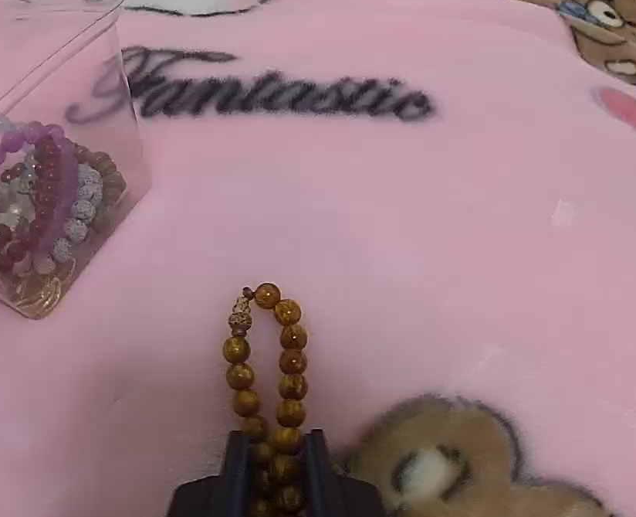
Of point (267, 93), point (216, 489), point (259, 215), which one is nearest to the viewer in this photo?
point (216, 489)

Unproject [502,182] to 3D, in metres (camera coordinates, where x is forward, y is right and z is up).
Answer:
(0.179, 0.073, 0.032)

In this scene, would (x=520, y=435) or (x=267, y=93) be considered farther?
(x=267, y=93)

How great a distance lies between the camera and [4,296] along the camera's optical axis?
126 millimetres

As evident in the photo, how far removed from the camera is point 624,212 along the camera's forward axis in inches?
6.96

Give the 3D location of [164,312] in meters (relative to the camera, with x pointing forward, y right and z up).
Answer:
(0.137, -0.046, -0.016)

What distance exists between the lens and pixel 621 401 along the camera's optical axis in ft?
0.415

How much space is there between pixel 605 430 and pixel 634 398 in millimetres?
18

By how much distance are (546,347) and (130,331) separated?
12.9 cm

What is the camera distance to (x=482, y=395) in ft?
0.417

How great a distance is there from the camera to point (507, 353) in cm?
13.6

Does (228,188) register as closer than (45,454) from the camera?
No

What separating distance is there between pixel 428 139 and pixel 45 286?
0.508 feet

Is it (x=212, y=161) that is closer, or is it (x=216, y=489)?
(x=216, y=489)

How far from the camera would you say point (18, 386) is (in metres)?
0.117

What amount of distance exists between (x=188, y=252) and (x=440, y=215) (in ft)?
0.288

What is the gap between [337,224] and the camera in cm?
16.1

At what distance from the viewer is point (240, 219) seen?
0.525 ft

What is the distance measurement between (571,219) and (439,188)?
0.056 metres

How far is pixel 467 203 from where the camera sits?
6.72 inches

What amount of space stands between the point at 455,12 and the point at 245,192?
22.5cm

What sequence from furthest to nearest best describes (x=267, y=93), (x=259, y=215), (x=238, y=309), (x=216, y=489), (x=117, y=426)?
(x=267, y=93) > (x=259, y=215) > (x=238, y=309) > (x=117, y=426) > (x=216, y=489)

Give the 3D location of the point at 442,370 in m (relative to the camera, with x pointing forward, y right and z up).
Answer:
(0.131, 0.036, -0.031)
